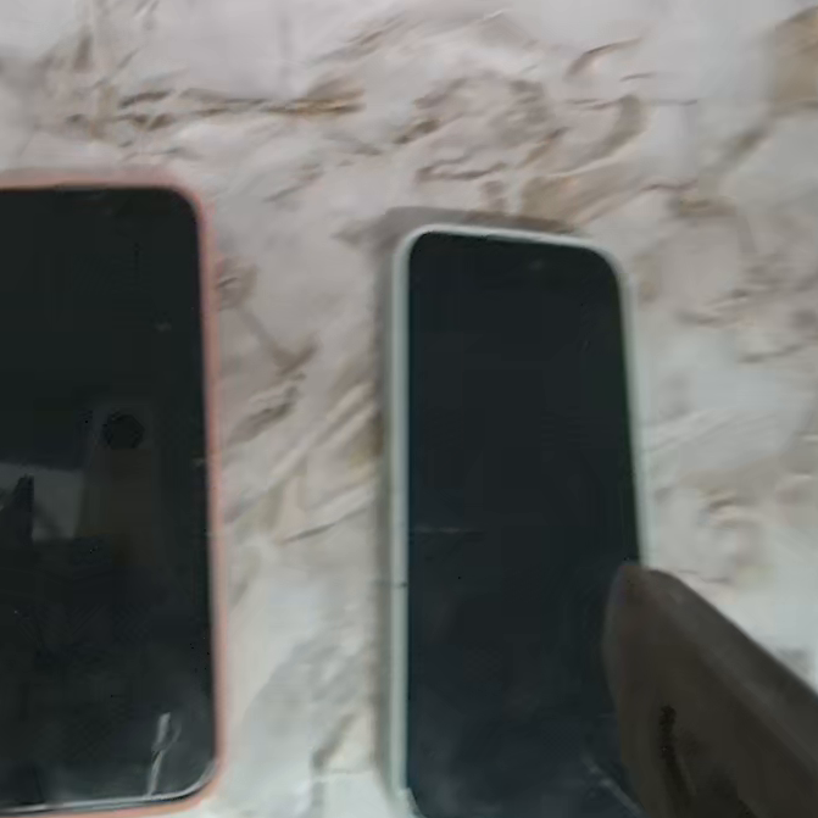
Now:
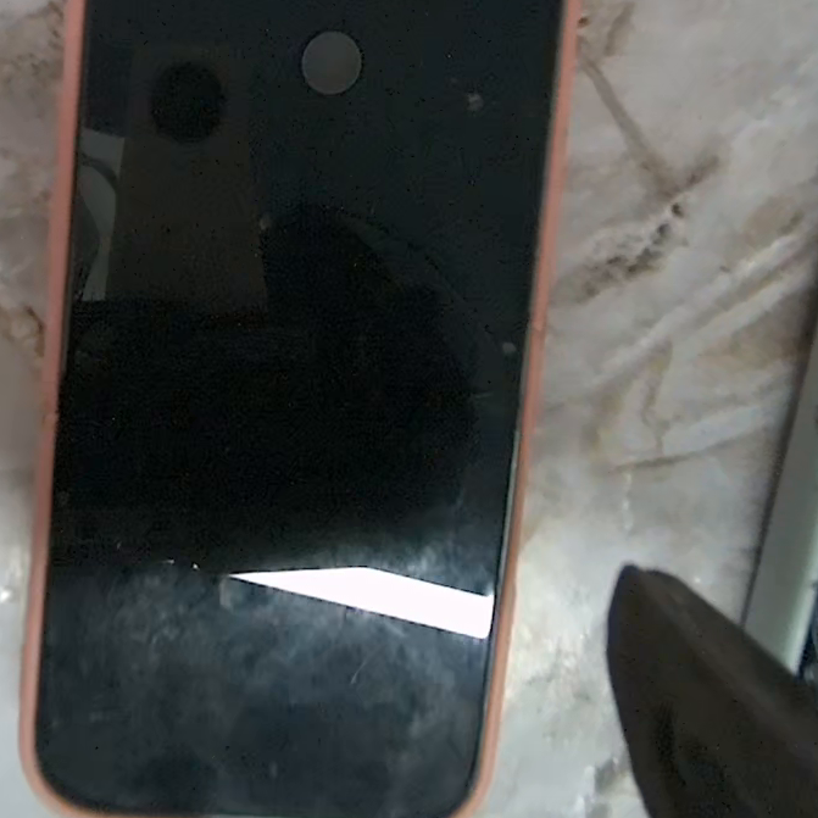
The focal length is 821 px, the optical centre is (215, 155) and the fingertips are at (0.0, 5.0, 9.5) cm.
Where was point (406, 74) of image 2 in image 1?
[124, 318]
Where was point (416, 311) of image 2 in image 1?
[144, 451]
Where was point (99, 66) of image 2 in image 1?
out of view
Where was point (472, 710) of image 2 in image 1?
[207, 704]
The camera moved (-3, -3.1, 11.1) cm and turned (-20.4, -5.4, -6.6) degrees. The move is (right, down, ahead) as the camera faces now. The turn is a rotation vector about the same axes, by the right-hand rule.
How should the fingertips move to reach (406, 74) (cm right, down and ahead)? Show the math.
Same point in image 1: (124, 318)
Lens distortion: small
Without the rotation = (124, 318) rotated by (20.4, 5.4, 6.6) degrees = (202, 16)
Disparity in x = 202 - 406 = -204 px
Pixels from centre = 202 - 215 = -13 px
Depth = (focal length · move right - pixels from centre · move ahead) / disparity = (821 · (-3) - (-13) · 11.1) / (-204) = (-2463 - (-144.3)) / (-204) = -2318.7 / (-204) = 11.4 cm
Right of the camera = (x - centre x) · depth / focal length = (406 - 215) · 11.4 / 821 = 2.7 cm
Down from the camera = (y - centre y) · depth / focal length = (74 - 155) · 11.4 / 821 = -1.1 cm
Offset = (right, down, depth) - fingertips = (2.7, -1.1, 11.4) - (0.0, 5.0, 9.5) = (2.7, -6.1, 1.9) cm
Would closing now pinch that exact spot? no
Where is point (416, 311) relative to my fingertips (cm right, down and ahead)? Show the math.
Same point in image 1: (144, 451)
Lens distortion: small
Without the rotation = (144, 451) rotated by (20.4, 5.4, 6.6) degrees = (209, 142)
Disparity in x = 209 - 416 = -207 px
Pixels from centre = 209 - 215 = -6 px
Depth = (focal length · move right - pixels from centre · move ahead) / disparity = (821 · (-3) - (-6) · 11.1) / (-207) = (-2463 - (-66.6)) / (-207) = -2396.4 / (-207) = 11.6 cm
Right of the camera ≈ 2.8 cm
Down from the camera ≈ 2.0 cm
Offset = (right, down, depth) - fingertips = (2.8, 2.0, 11.6) - (0.0, 5.0, 9.5) = (2.8, -3.0, 2.1) cm
Would closing now pinch that exact spot? no
